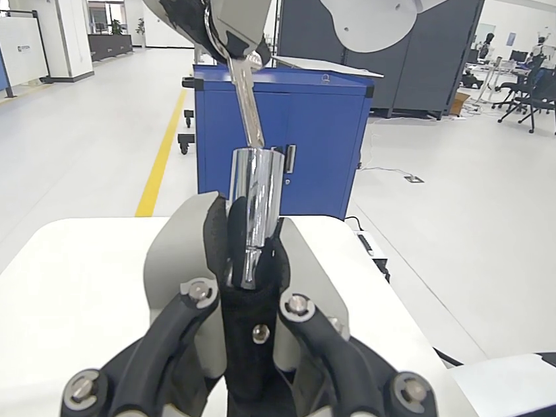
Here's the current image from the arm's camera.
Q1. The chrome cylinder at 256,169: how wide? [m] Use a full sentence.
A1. The breadth of the chrome cylinder at 256,169 is about 0.018 m.

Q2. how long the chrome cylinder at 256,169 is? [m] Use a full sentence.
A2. The actual length of the chrome cylinder at 256,169 is close to 0.050 m.

